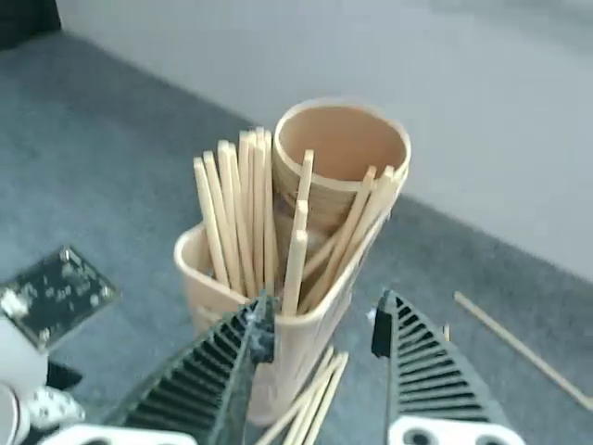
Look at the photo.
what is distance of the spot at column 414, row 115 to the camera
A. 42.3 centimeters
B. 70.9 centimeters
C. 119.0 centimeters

A

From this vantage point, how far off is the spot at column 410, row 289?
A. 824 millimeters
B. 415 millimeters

B

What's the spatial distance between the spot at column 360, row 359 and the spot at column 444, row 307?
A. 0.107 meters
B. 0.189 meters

A

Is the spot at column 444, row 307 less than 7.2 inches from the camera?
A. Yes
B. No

B

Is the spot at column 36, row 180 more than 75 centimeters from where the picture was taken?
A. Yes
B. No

B

